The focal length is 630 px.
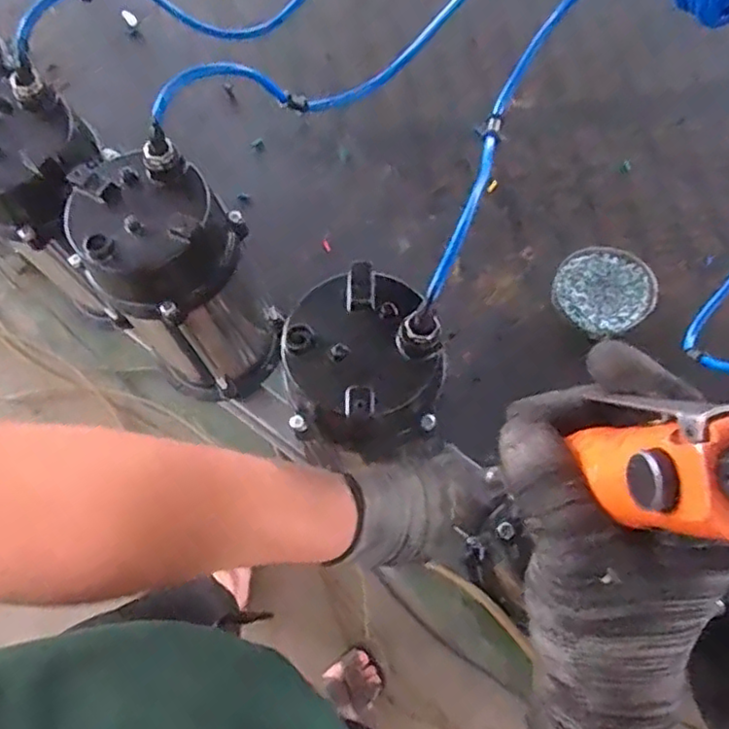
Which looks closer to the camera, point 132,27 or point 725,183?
point 725,183

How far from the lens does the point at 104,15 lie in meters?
0.90

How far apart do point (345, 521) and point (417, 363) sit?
12.0cm

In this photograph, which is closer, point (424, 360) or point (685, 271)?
point (424, 360)

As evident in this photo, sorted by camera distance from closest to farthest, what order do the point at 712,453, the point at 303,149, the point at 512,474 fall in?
the point at 712,453, the point at 512,474, the point at 303,149

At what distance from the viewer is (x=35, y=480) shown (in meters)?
0.29

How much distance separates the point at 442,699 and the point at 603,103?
46.05 inches

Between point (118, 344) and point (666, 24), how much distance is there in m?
1.28

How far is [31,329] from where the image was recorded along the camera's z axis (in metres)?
1.56

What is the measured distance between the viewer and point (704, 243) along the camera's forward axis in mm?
740

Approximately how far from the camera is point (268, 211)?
2.571 feet

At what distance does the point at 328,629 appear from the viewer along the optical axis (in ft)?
4.93

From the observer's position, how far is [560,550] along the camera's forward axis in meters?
0.23

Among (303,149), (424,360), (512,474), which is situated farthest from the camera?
(303,149)

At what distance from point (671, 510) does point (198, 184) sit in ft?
1.35

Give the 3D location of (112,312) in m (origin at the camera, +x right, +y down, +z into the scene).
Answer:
(-0.282, -0.058, 0.709)

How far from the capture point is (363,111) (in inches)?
32.42

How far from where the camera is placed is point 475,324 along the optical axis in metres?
0.72

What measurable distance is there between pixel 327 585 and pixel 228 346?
3.269 feet

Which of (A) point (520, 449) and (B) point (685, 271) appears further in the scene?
(B) point (685, 271)

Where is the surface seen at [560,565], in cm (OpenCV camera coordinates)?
(7.1, 7.3, 23.1)

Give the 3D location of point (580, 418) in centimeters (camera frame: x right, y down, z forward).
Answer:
(9.1, 2.3, 26.7)

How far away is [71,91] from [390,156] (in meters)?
0.44
